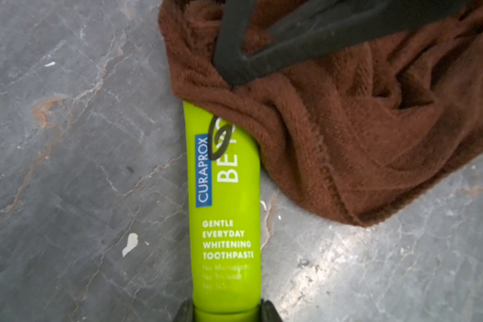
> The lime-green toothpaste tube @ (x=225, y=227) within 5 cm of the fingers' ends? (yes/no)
Yes.
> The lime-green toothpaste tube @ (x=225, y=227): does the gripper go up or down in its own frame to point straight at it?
Up.
